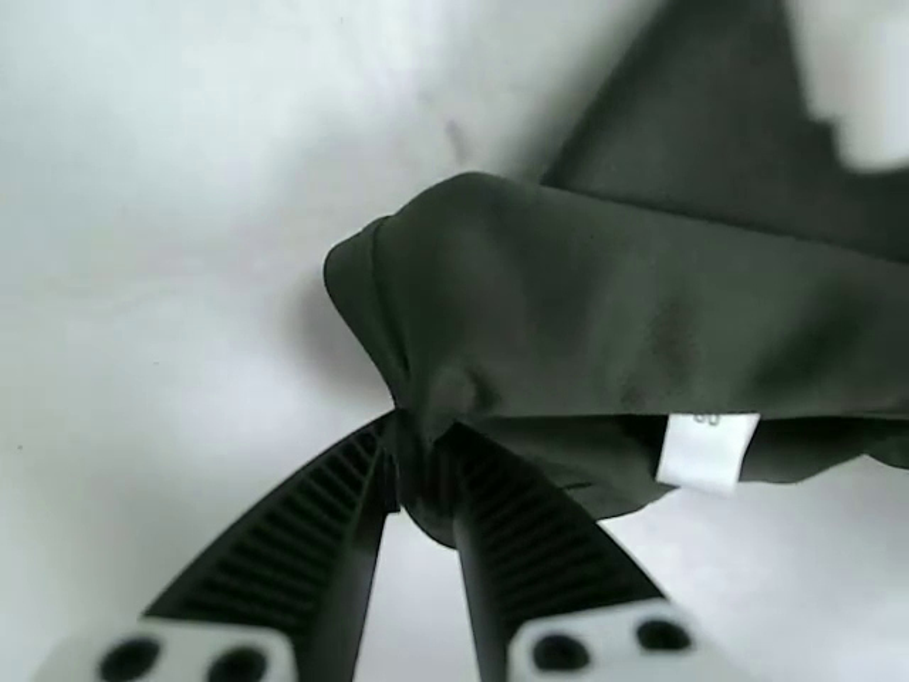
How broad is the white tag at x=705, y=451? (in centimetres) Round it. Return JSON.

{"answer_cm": 2}

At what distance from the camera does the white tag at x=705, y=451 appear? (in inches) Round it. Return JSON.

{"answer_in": 6}

